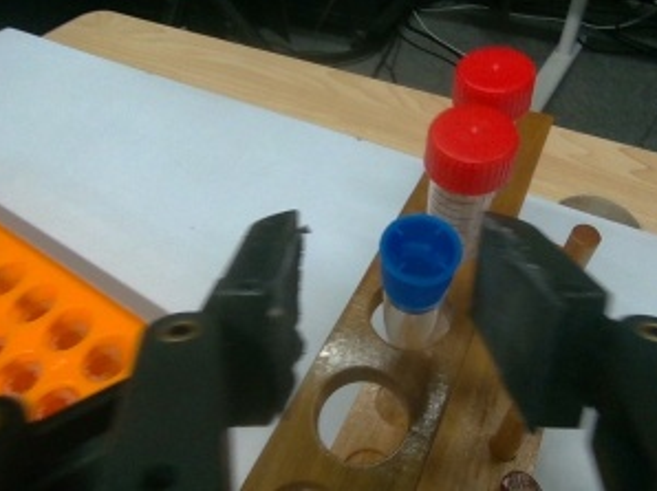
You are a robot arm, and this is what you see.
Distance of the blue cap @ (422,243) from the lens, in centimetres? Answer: 9.7 cm
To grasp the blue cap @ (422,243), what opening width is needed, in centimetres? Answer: 1.5 cm
